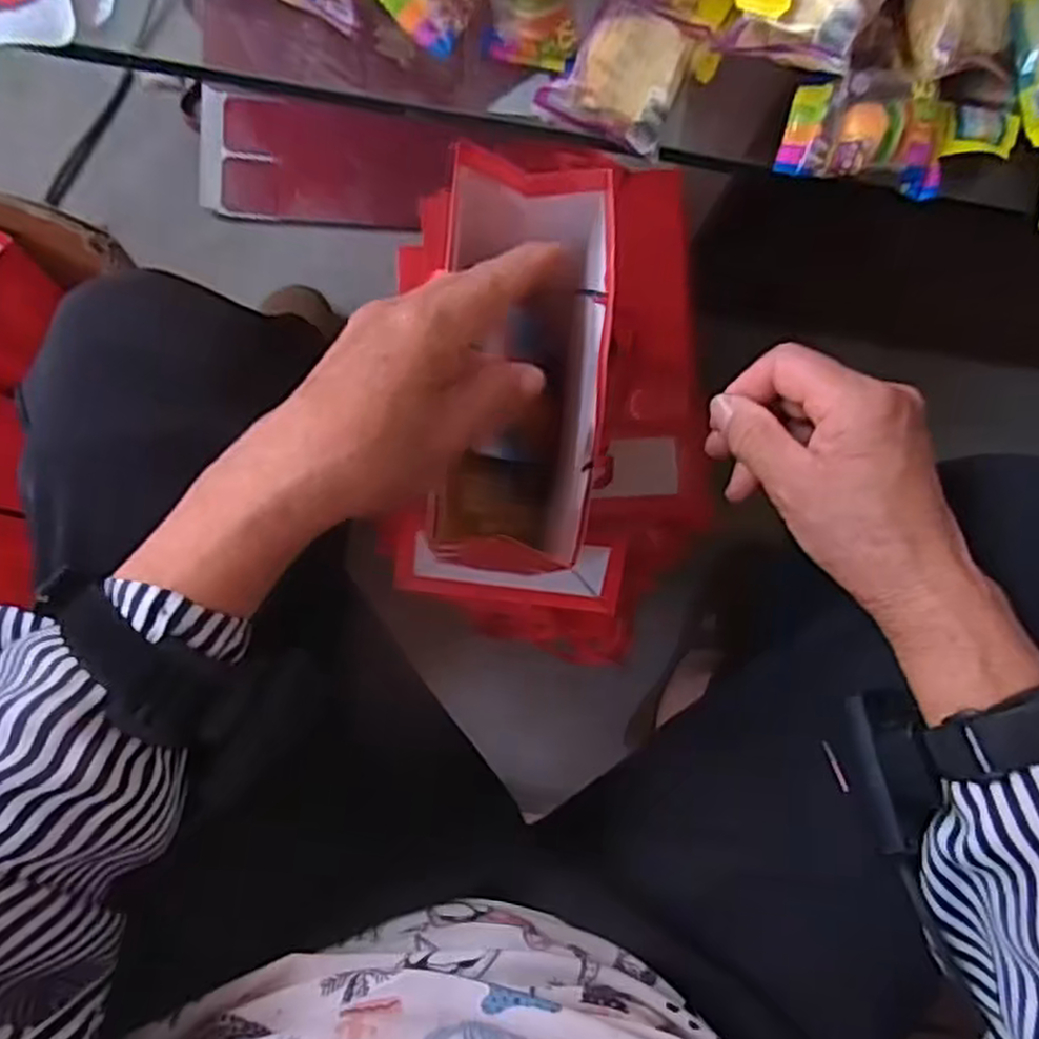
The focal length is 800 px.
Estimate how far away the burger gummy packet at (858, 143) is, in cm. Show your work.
Edges: (787, 114), (942, 143)
Actual span: about 6.5 cm
Span in the image = sqrt((942 - 787)^2 + (143 - 114)^2) = 158 px
Distance from the camera = focal length * actual span / span in the image = 800 * 6.5 / 158 = 32.9 cm
